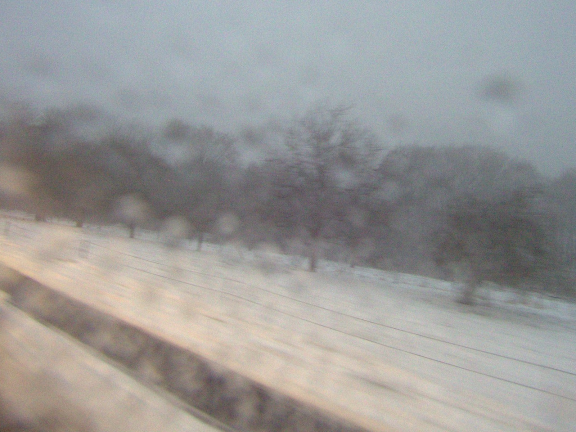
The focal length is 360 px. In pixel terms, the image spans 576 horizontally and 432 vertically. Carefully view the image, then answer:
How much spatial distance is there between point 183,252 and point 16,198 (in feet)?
44.7

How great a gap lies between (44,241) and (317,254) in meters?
12.3

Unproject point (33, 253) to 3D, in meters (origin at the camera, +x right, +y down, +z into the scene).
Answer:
(-5.15, 0.73, 7.51)

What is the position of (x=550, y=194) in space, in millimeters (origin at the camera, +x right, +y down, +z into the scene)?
(10156, -780, 13170)

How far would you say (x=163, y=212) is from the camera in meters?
24.7

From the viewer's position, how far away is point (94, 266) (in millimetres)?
6864

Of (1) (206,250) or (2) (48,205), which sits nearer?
(1) (206,250)

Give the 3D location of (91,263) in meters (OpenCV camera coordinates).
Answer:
(-3.75, 0.89, 7.03)

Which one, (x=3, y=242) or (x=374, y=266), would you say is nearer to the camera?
(x=3, y=242)

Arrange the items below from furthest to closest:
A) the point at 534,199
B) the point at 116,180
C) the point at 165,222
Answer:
the point at 116,180 > the point at 165,222 > the point at 534,199

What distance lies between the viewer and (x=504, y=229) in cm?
1318

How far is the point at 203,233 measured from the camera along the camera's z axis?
22.7 m

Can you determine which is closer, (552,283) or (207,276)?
(207,276)

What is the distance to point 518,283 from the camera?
13.1 meters

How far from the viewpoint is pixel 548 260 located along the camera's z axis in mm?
12549

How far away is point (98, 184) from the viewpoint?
28732 mm

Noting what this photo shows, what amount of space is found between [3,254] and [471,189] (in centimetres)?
1502

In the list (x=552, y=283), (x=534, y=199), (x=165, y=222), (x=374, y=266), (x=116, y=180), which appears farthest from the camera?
(x=116, y=180)

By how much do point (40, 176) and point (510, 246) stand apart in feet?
89.7

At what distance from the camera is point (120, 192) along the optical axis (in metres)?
29.7

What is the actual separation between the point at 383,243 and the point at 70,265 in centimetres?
1429

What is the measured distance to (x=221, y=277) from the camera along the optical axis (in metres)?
9.46

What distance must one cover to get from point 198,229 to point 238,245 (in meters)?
2.56
